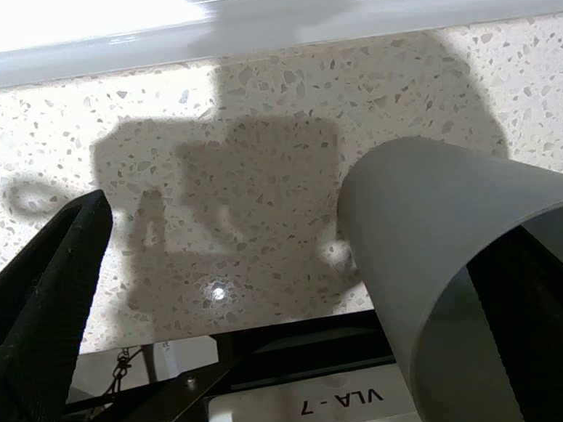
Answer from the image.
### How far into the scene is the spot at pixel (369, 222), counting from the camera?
15.9 cm

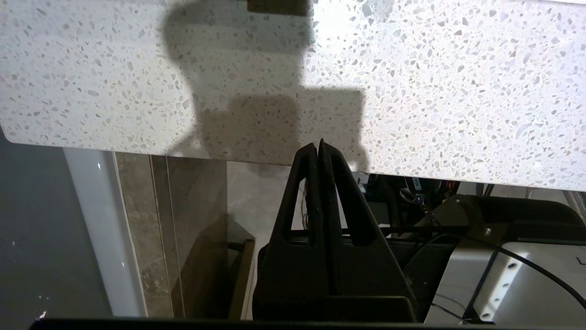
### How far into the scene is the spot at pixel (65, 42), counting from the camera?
19.7 cm

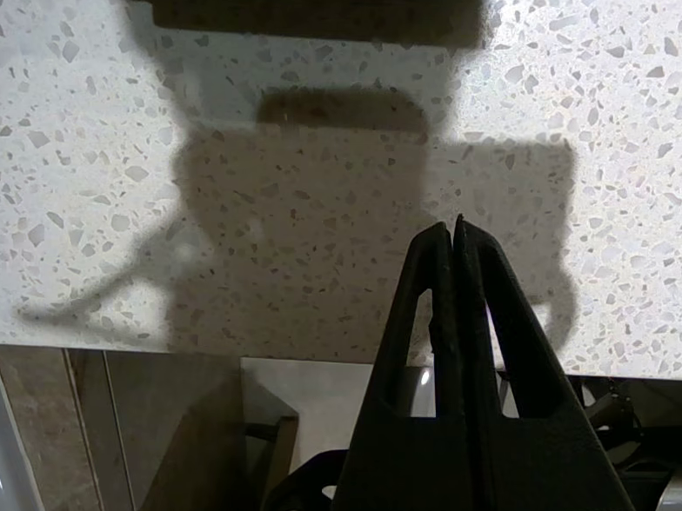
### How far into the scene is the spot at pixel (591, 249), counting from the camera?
17.4 cm

